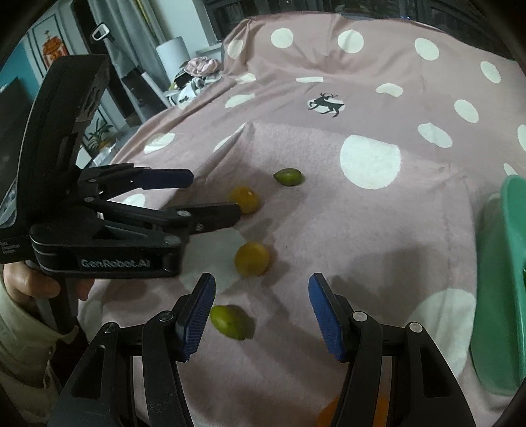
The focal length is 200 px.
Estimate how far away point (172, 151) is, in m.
0.316
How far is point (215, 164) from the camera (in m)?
0.221
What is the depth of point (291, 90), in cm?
35.7
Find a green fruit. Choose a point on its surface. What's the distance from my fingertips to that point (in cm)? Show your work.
Where the fingertips would meet: at (262, 280), depth ≈ 12.9 cm
Green fruit: at (289, 177), depth ≈ 20.2 cm
Forward = object depth - fingertip depth = 20.2 - 12.9 = 7.3 cm
Right of the fingertips ≈ 2.8 cm
Down from the fingertips ≈ -8.5 cm
Total distance = √(forward² + right² + down²) = √(7.3² + 2.8² + (-8.5)²) = 11.5 cm
